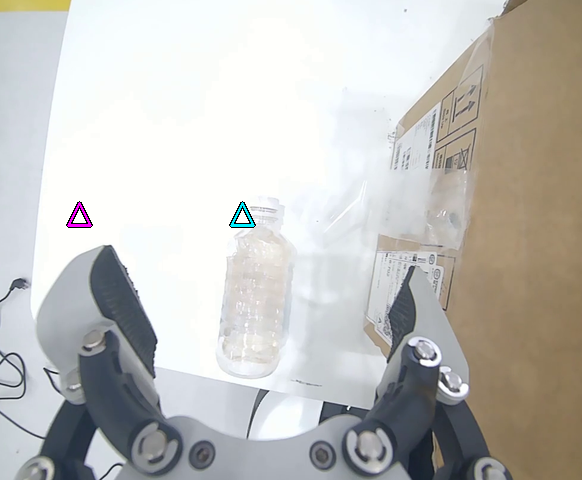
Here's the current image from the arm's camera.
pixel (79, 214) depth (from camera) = 26.7 cm.
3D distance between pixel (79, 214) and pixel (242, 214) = 16.9 cm.
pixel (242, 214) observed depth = 27.1 cm.
